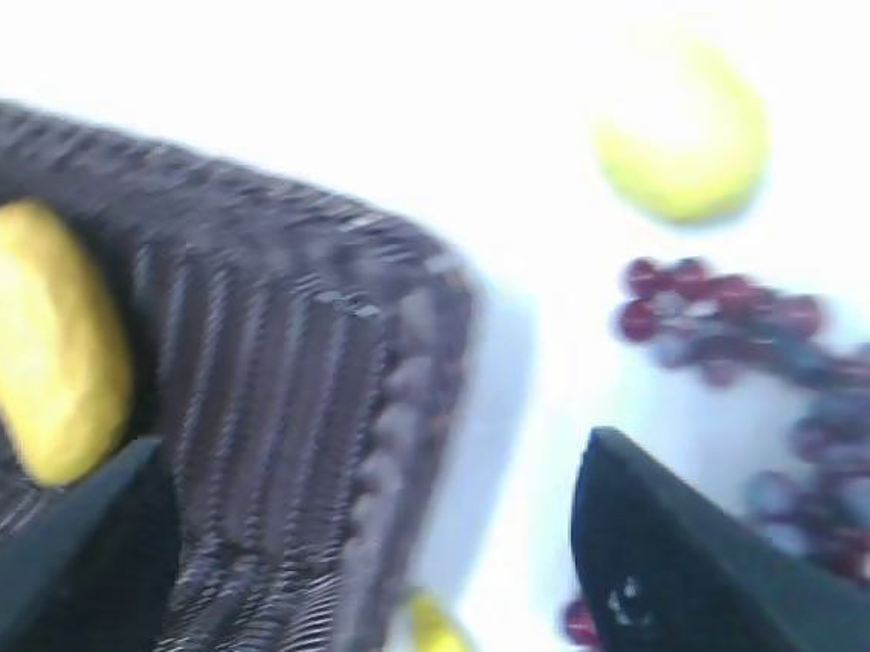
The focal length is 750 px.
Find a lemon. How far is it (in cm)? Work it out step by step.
Pixel: (683, 125)
Edges: (598, 82), (761, 173)
Size in pixels = √((761 - 598)² + (173 - 82)²) = 187 px
Real size ≈ 7.2 cm
Depth = focal length · real size / size in pixels = 750 · 7.2 / 187 = 28.9 cm
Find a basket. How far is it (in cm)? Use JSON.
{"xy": [307, 414], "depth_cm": 34.3}
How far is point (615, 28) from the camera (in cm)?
30.6
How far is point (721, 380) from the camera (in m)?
0.31
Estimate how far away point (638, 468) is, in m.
0.10
